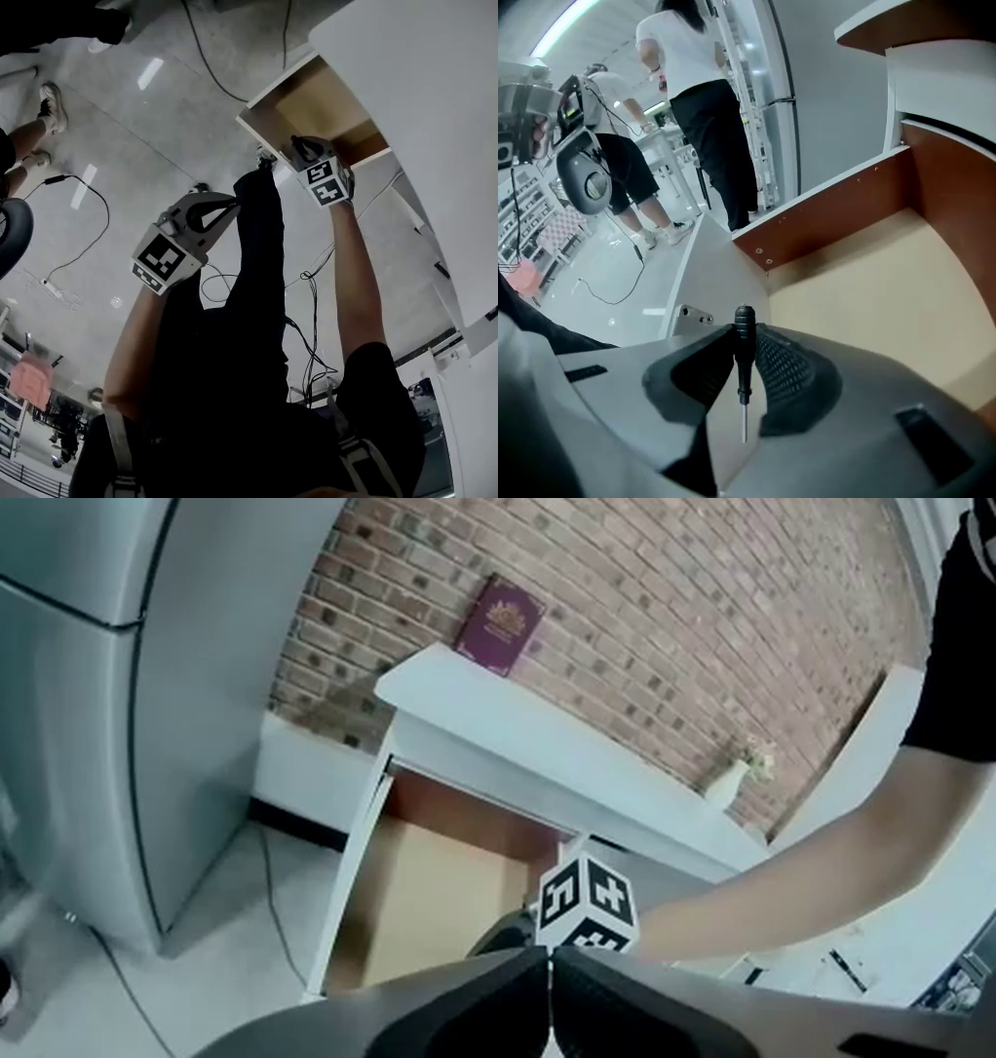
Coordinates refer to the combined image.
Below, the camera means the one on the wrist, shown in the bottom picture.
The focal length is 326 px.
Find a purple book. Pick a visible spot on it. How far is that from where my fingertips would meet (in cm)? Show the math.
Where the fingertips would meet: pixel (565, 940), depth ≈ 11.0 cm
Purple book: pixel (502, 626), depth ≈ 77.0 cm
Ahead = object depth − fingertip depth = 77.0 − 11.0 = 66.0 cm
Right of the fingertips ≈ -11.3 cm
Down from the fingertips ≈ -46.6 cm
Distance = √(ahead² + right² + down²) = √(66.0² + (-11.3)² + (-46.6)²) = 81.6 cm
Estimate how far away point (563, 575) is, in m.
0.775
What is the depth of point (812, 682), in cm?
113.2
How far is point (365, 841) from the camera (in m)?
0.347
